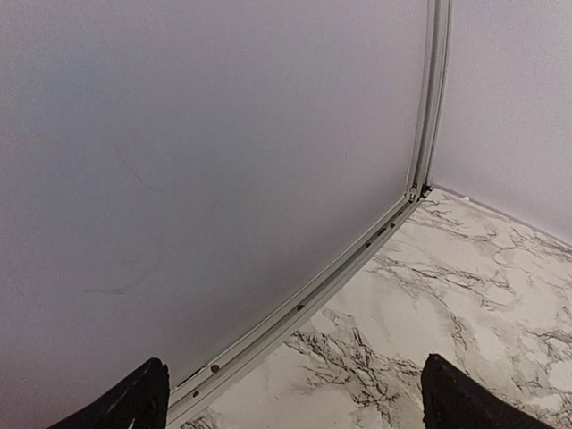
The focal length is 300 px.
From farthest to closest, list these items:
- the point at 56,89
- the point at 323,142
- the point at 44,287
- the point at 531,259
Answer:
the point at 531,259 → the point at 323,142 → the point at 44,287 → the point at 56,89

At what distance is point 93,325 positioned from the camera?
17.2 centimetres

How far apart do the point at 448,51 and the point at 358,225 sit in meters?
0.316

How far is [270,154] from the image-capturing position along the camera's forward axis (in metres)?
0.244

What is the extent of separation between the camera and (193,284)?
0.761ft

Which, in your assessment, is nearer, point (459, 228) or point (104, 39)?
point (104, 39)

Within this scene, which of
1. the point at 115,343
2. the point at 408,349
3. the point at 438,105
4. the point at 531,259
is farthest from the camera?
the point at 438,105

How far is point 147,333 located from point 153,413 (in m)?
0.151

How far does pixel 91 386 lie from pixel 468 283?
386 mm

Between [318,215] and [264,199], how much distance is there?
3.64 inches

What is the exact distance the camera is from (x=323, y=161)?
0.990 ft

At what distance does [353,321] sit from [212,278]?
137 millimetres

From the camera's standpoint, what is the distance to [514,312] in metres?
0.257

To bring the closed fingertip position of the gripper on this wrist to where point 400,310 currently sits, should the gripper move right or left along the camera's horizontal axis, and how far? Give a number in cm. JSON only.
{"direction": "right", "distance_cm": 10.8}

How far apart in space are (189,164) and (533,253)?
434mm

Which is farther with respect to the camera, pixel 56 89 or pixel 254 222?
pixel 254 222

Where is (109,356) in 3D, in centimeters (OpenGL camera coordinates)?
(-14.1, -10.5, -18.8)

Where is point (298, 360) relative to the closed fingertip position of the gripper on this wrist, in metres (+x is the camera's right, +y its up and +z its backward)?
(0.005, -0.068, -0.149)

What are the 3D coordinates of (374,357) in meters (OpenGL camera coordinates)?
(0.072, -0.120, -0.239)

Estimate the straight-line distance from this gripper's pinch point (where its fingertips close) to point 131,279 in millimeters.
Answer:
146

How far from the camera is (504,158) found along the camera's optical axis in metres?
0.398

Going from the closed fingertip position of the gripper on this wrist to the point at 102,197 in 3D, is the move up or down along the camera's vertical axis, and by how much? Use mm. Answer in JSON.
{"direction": "up", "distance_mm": 66}

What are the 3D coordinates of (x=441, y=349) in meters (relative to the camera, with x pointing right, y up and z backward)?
(0.138, -0.118, -0.237)

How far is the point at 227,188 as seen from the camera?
22.4 cm

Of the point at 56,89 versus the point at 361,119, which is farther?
the point at 361,119

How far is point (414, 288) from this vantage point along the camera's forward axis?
0.989ft

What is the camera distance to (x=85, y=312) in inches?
6.49
